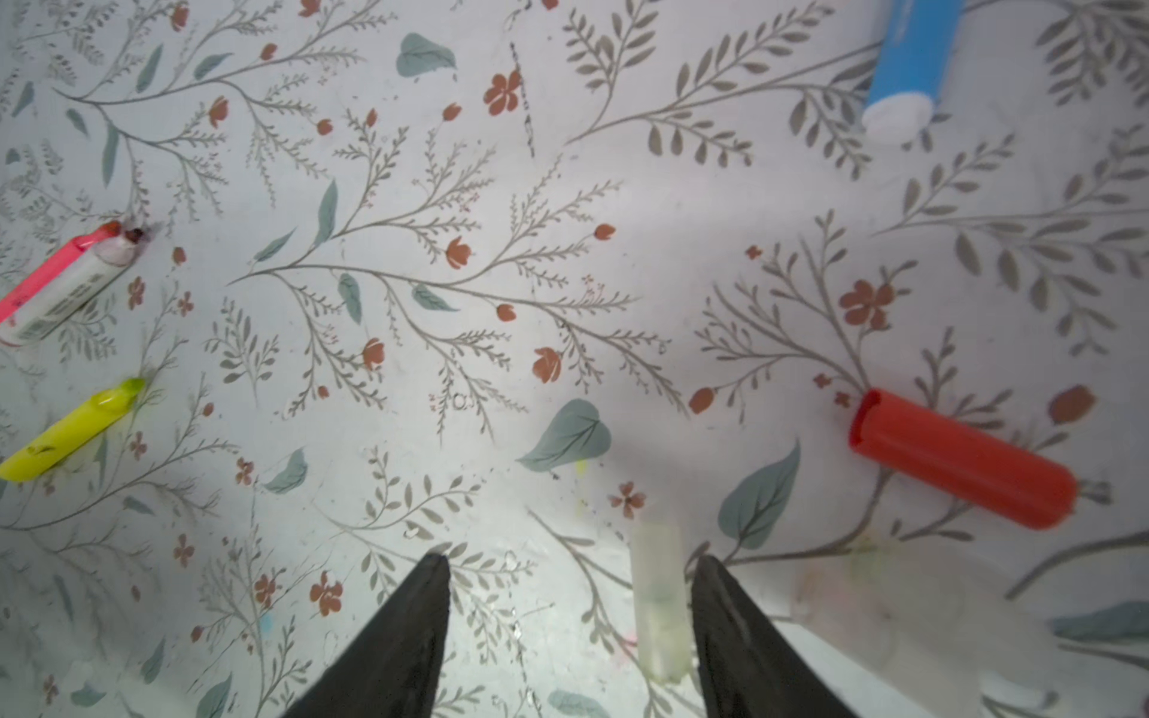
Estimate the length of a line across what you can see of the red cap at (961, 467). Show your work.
True size ≈ 1.5 cm
Edges: (950, 494), (978, 429)
Size in the image = √((978 - 950)² + (494 - 429)²) = 71 px
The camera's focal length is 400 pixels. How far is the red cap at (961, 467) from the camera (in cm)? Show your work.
Depth = focal length · true size / size in the image = 400 · 1.5 / 71 = 8.5 cm
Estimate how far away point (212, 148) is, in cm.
21.1
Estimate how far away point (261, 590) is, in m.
0.176
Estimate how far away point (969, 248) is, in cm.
10.5
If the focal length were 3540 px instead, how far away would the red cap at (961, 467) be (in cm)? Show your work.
Depth = focal length · true size / size in the image = 3540 · 1.5 / 71 = 74.8 cm
